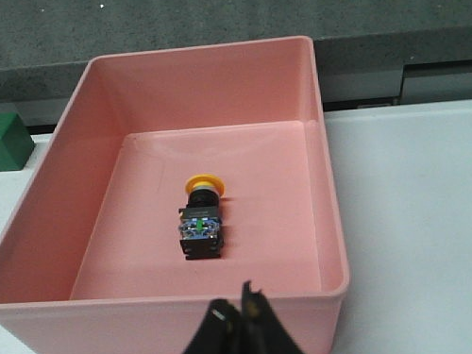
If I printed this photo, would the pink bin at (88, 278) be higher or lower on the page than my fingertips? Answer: higher
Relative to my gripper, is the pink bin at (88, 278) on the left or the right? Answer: left
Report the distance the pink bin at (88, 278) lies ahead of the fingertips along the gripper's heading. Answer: 274 mm
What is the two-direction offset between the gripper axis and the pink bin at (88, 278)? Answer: 135 mm left, 139 mm down
